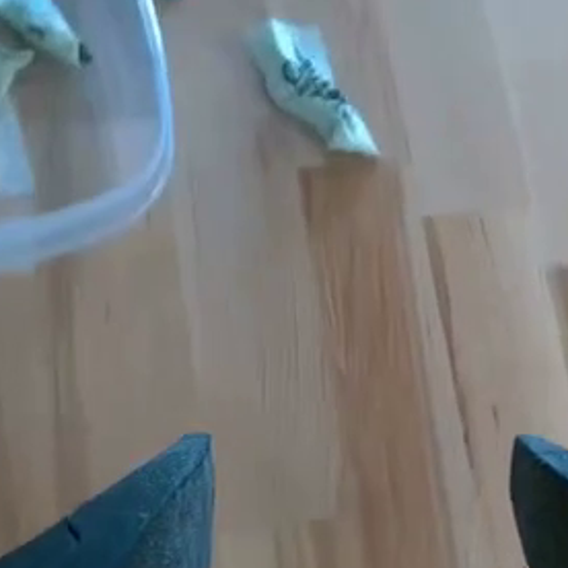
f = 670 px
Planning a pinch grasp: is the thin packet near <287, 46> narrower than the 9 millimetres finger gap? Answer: No.
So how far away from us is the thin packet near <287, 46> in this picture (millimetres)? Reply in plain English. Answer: About 234 millimetres from the camera.
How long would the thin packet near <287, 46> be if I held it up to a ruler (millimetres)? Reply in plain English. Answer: Approximately 52 millimetres.
